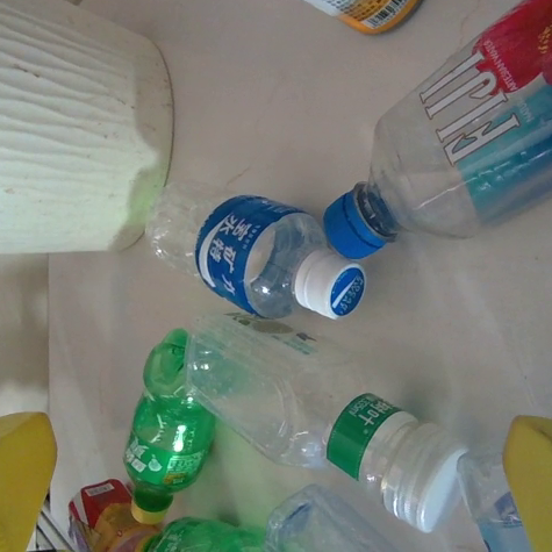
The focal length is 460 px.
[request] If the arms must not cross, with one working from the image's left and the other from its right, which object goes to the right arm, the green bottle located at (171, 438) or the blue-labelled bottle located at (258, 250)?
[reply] the blue-labelled bottle
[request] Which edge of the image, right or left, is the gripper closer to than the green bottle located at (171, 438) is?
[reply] right
